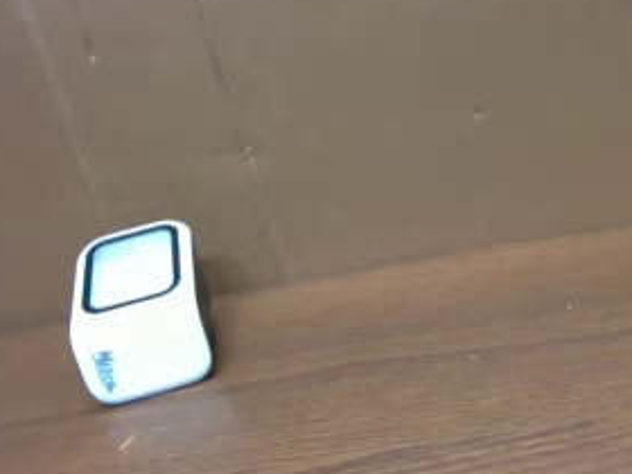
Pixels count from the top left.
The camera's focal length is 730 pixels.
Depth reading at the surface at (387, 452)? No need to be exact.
~41 centimeters
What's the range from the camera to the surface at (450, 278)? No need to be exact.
~60 centimeters
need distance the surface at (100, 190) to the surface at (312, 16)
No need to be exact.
~24 centimeters
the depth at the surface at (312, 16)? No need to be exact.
~59 centimeters
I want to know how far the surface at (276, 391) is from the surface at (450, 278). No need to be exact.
~18 centimeters
